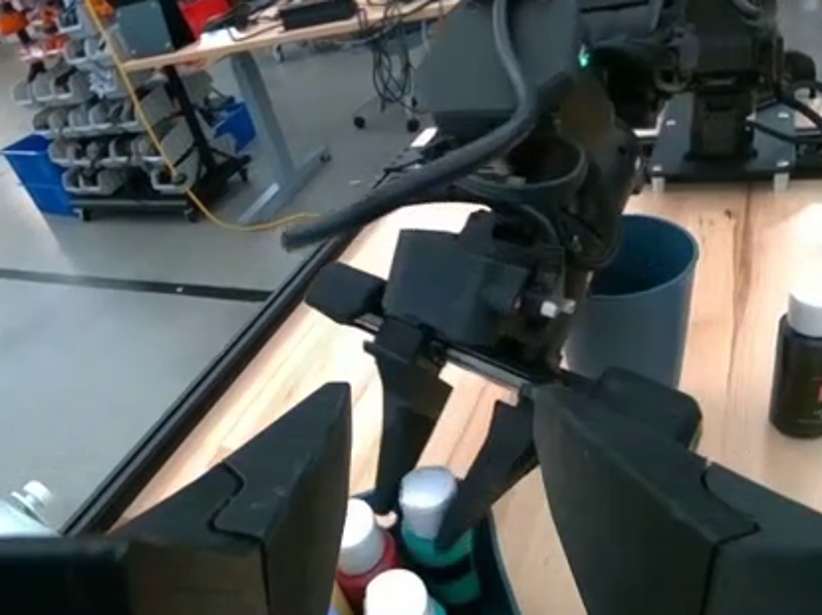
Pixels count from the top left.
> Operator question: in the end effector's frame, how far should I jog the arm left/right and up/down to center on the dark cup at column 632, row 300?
right 11.9 cm, then down 5.9 cm
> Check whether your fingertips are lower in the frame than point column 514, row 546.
no
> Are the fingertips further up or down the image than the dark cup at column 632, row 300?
down
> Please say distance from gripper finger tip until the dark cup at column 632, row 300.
~26.2 cm
